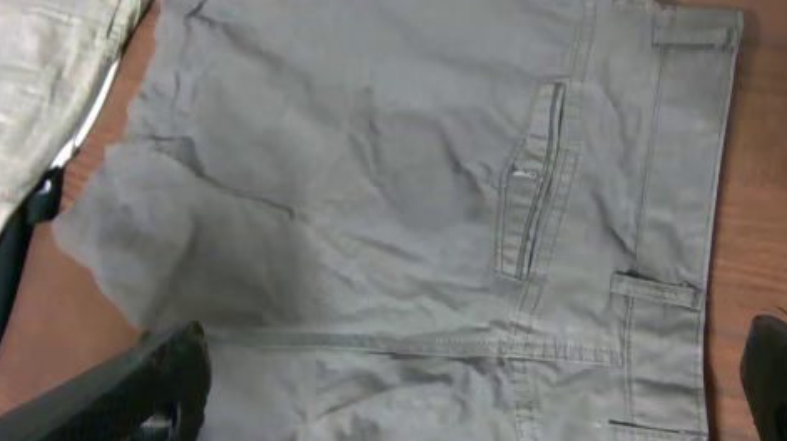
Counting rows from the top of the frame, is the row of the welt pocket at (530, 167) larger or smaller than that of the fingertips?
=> smaller
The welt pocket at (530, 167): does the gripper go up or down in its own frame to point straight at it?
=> down
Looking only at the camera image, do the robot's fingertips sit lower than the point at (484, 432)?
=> no
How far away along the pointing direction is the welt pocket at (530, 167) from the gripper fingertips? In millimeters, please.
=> 258 mm
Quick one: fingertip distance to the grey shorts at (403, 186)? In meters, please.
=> 0.302 m
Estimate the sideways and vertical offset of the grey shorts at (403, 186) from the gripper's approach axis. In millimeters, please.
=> left: 51 mm, then down: 106 mm
